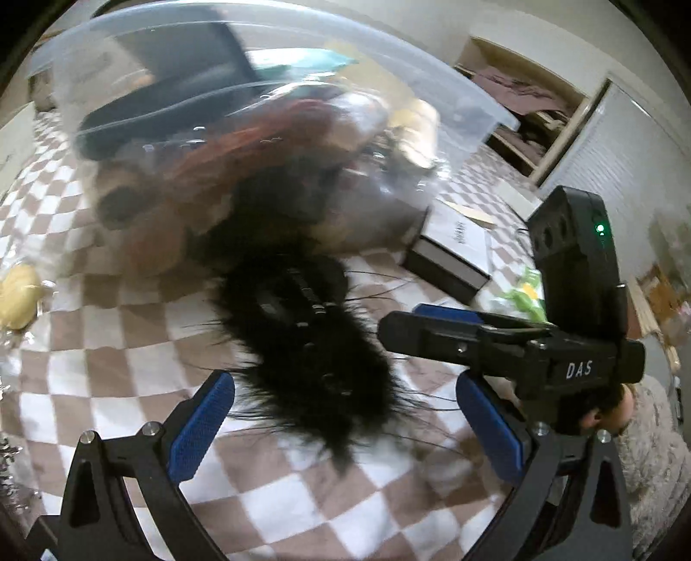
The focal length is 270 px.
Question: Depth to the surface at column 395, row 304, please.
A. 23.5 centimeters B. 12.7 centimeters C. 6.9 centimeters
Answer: A

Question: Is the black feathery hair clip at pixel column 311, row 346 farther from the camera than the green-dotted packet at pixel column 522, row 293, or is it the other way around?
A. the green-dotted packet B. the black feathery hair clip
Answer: A

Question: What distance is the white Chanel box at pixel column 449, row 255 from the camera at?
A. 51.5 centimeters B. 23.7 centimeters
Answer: B

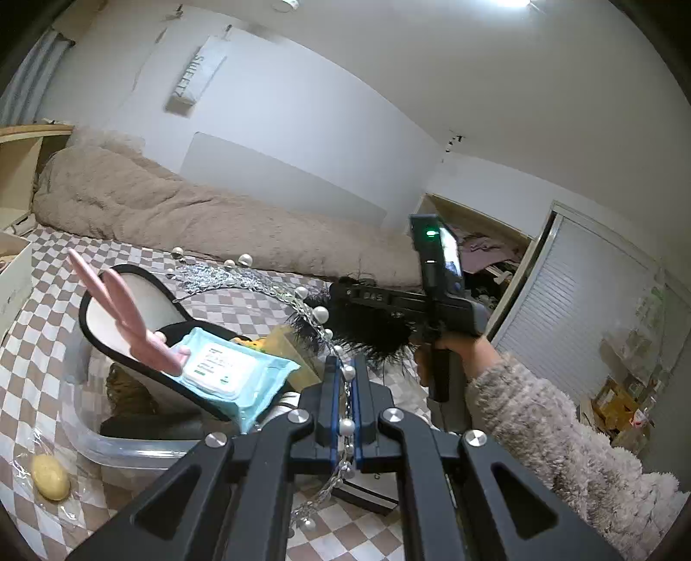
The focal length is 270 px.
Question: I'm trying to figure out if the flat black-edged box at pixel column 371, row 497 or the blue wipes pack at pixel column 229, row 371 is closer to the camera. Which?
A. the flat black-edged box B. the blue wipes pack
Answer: B

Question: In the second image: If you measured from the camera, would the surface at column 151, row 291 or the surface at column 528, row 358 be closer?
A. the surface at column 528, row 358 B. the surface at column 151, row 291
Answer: B

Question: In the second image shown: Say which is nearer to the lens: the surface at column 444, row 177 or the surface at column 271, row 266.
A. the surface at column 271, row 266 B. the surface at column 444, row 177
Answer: A

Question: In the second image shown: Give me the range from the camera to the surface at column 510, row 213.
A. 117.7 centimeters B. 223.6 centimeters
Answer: A

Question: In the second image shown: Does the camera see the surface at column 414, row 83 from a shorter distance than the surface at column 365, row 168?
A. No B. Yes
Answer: B

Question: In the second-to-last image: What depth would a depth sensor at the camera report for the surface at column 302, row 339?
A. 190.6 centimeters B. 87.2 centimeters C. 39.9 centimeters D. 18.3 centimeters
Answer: D

